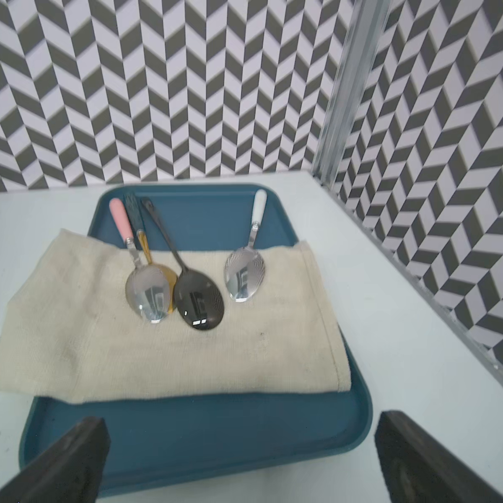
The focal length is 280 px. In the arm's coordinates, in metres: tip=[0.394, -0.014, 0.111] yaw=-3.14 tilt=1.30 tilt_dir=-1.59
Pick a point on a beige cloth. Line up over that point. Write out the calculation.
Beige cloth: pixel (170, 347)
Going straight down, the gripper lands at: (213, 494)
Offset right in the picture ≈ -0.034 m
Offset up in the picture ≈ 0.078 m
Picture right, in the arm's axes = (cos(yaw), sin(yaw)) = (cos(-3.14), sin(-3.14)) = (-1.000, -0.002)
Picture up, in the arm's axes = (-sin(yaw), cos(yaw)) = (0.002, -1.000)
Move = offset right · picture right + offset up · picture up = -0.034 · (-1.000, -0.002) + 0.078 · (0.002, -1.000) = (0.034, -0.078) m
New position = tip + move = (0.394, -0.014) + (0.034, -0.078) = (0.428, -0.092) m
Distance to move = √(0.034² + (-0.078)²) = 0.085 m
Already lined up (within 0.02 m)? 0.085 ≥ 0.02, so no
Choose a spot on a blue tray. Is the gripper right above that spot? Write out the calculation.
Blue tray: pixel (192, 436)
Going straight down, the gripper lands at: (213, 494)
Offset right in the picture ≈ -0.014 m
Offset up in the picture ≈ 0.026 m
Picture right, in the arm's axes = (cos(yaw), sin(yaw)) = (cos(-3.14), sin(-3.14)) = (-1.000, -0.002)
Picture up, in the arm's axes = (-sin(yaw), cos(yaw)) = (0.002, -1.000)
Move = offset right · picture right + offset up · picture up = -0.014 · (-1.000, -0.002) + 0.026 · (0.002, -1.000) = (0.014, -0.026) m
New position = tip + move = (0.394, -0.014) + (0.014, -0.026) = (0.408, -0.040) m
Distance to move = √(0.014² + (-0.026)²) = 0.030 m
Lined up (within 0.02 m)? 0.030 ≥ 0.02, so no
